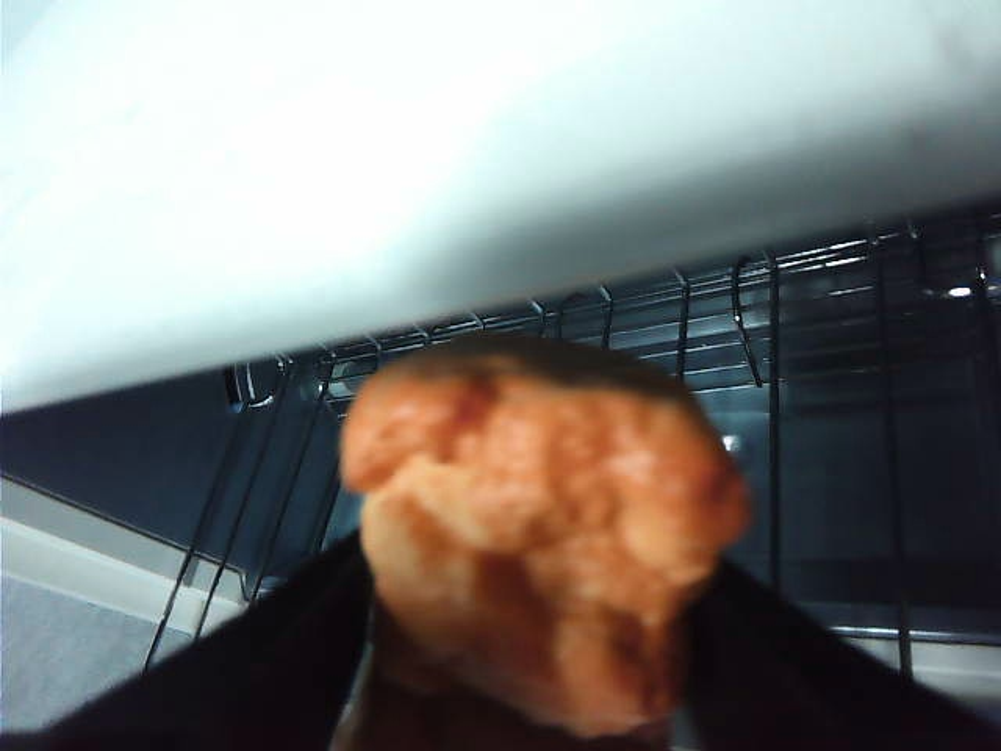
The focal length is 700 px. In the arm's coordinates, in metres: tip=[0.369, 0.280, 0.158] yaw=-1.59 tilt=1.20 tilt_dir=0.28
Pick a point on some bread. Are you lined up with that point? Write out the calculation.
Bread: at (541, 524)
Spot straight below the gripper: (518, 542)
Error right in the image ≈ 0.024 m
Error up in the image ≈ -0.019 m, ignoring height (the point only appears above the landing spot because of the viewpoint)
Image right, in the arm's axes = (cos(yaw), sin(yaw)) = (cos(-1.59), sin(-1.59)) = (-0.019, -1.000)
Image up, in the arm's axes = (-sin(yaw), cos(yaw)) = (1.000, -0.019)
Move = error right × image right + error up × image up = 0.024 × (-0.019, -1.000) + (-0.019) × (1.000, -0.019) = (-0.019, -0.024) m
Target = tip + move = (0.369, 0.280) + (-0.019, -0.024) = (0.350, 0.256) m
Length of the move = √((-0.019)² + (-0.024)²) = 0.031 m
Lined up (within 0.02 m)? 0.031 ≥ 0.02, so no
